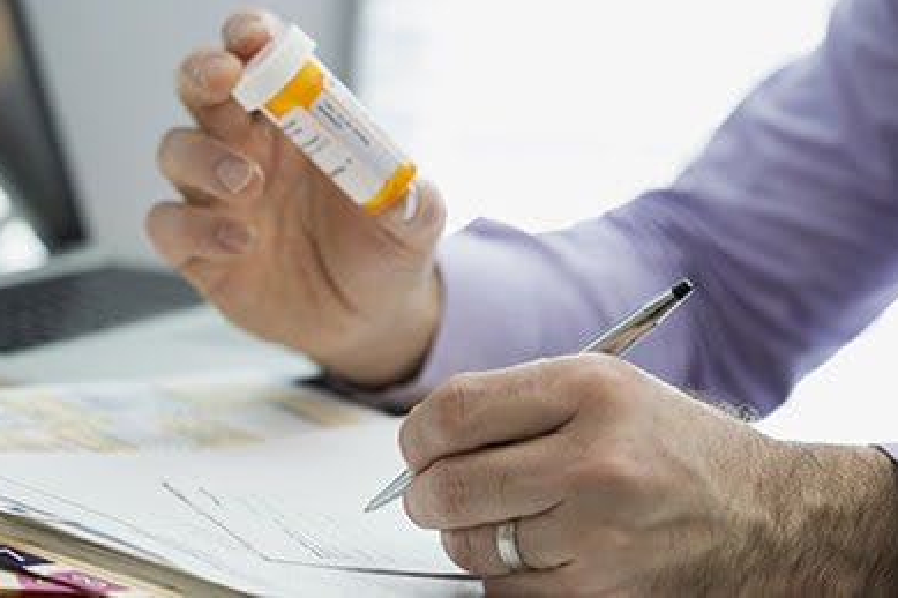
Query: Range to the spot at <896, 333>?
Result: That's 1018 millimetres.
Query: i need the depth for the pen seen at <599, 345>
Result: I'd estimate 726 millimetres.
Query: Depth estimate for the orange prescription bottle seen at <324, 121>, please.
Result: It's about 819 millimetres away.
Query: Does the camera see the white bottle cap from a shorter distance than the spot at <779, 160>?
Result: yes
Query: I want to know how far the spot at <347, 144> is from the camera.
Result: Close to 826 millimetres.
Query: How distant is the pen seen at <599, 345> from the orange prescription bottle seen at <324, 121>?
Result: About 150 millimetres.
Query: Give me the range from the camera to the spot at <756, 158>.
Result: 1077 millimetres from the camera.
